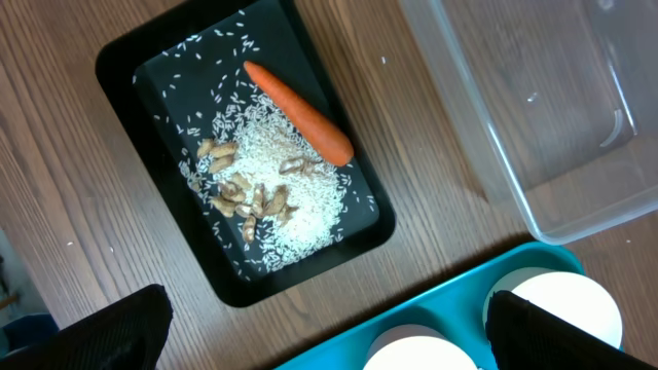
With respect to the white cup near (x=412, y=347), the fingertips show up on the left side of the frame.
Horizontal side of the black tray near (x=366, y=224) where the fingertips appear: left
The way the black tray near (x=366, y=224) must go, vertically in the frame, to land at the white cup is down.
